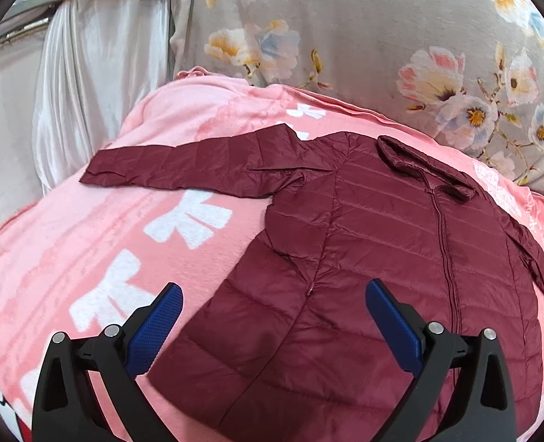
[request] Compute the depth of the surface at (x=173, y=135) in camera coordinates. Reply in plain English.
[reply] From the lens, the surface at (x=173, y=135) is about 17.1 in away.
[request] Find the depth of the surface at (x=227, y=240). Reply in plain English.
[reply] The distance between the lens and the surface at (x=227, y=240) is 10.2 in.
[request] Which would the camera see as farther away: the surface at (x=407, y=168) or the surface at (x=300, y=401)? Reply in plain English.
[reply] Given the surface at (x=407, y=168) and the surface at (x=300, y=401), the farther one from the lens is the surface at (x=407, y=168).
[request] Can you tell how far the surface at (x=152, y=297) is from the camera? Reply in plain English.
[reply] Measured from the camera, the surface at (x=152, y=297) is 7.7 in away.
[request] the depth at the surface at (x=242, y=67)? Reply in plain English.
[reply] Looking through the camera, the surface at (x=242, y=67) is about 21.8 in away.
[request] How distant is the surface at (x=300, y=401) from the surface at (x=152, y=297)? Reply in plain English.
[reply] In the real scene, the surface at (x=152, y=297) and the surface at (x=300, y=401) are separated by 6.6 in, point to point.
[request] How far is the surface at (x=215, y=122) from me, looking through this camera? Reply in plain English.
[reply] The distance between the lens and the surface at (x=215, y=122) is 17.7 in.
